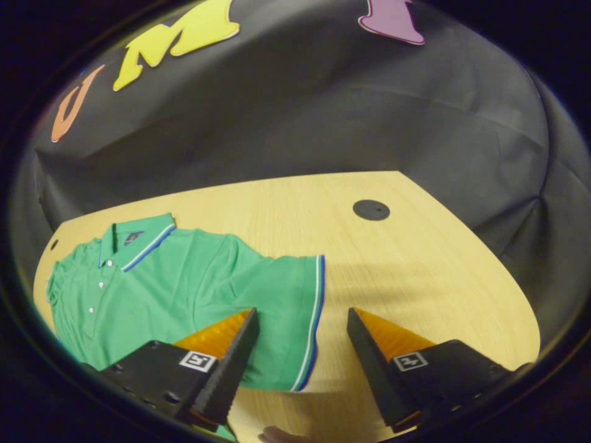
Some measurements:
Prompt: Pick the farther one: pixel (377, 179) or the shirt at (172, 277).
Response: Pixel (377, 179).

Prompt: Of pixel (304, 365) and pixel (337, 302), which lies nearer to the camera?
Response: Pixel (304, 365).

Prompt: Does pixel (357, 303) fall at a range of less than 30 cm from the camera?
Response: Yes.

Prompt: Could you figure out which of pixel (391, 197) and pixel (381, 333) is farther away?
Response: Pixel (391, 197).

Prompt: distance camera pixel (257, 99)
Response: 28.9 cm.

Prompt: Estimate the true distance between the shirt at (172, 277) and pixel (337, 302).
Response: 17.5 cm.

